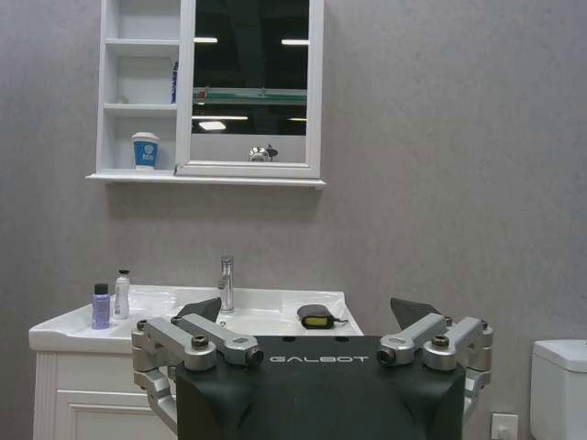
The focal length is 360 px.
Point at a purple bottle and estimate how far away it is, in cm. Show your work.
Location: (101, 302)
Edges: (100, 283), (100, 328)
Size in pixels = 328 - 283 = 45 px
True size ~ 12.6 cm
Depth = focal length * true size / size in pixels = 360 * 12.6 / 45 = 100.8 cm
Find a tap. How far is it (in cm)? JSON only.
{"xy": [225, 283], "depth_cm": 112.0}
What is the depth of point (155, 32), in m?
1.272
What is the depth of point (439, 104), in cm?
128.8
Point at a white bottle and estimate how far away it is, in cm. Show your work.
Location: (123, 281)
Edges: (121, 319), (122, 270)
Size in pixels = sqrt((122 - 121)**2 + (319 - 270)**2) = 49 px
True size ~ 15.1 cm
Depth = focal length * true size / size in pixels = 360 * 15.1 / 49 = 110.9 cm
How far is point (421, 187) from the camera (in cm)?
128.8
